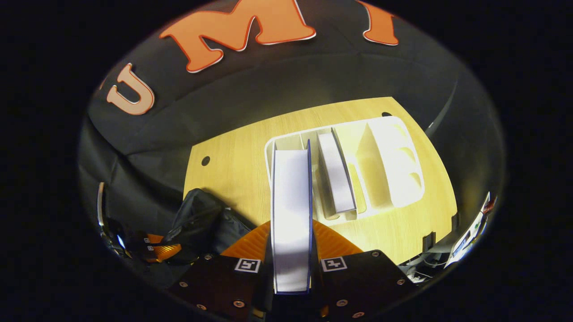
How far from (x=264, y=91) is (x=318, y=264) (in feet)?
1.727

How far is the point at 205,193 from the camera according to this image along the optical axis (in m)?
0.442

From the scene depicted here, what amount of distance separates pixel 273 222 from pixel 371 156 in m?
0.301

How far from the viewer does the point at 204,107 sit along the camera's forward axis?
444mm

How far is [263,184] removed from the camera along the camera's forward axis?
0.473 meters

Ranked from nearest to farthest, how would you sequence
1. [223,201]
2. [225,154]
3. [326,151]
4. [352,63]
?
[326,151], [352,63], [223,201], [225,154]

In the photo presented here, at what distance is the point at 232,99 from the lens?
44.1 centimetres

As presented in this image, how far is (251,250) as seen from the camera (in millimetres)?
84

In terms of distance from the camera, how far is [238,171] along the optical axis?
1.724 ft

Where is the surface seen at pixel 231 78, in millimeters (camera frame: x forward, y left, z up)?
(346, 177, 305)

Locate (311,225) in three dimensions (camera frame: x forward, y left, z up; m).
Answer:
(0.113, -0.021, -0.059)

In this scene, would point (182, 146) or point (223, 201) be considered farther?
point (182, 146)

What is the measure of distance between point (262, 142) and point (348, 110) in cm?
39.8

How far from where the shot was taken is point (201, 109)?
0.449m

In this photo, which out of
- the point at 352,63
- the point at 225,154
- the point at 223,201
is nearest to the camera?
the point at 352,63

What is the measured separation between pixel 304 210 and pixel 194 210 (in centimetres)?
46.5

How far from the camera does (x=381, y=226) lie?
0.308 meters

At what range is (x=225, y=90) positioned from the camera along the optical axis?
392 millimetres

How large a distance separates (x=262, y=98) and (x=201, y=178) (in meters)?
0.468

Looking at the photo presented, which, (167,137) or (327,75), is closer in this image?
(327,75)

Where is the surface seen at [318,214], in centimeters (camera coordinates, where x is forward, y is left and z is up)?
(38.1, -8.6, -16.0)

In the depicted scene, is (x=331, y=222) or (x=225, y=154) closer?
(x=331, y=222)

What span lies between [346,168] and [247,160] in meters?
0.419
